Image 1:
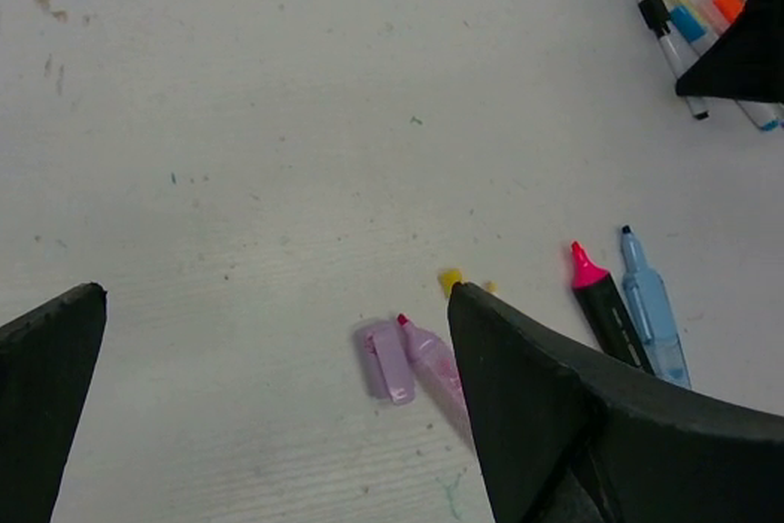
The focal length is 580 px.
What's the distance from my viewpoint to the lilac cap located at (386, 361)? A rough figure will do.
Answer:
Close to 0.32 m.
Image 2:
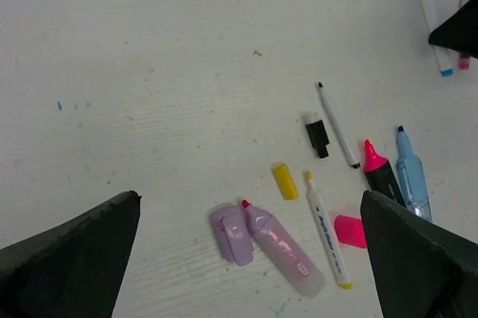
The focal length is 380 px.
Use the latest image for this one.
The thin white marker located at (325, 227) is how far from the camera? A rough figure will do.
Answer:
Roughly 0.33 m.
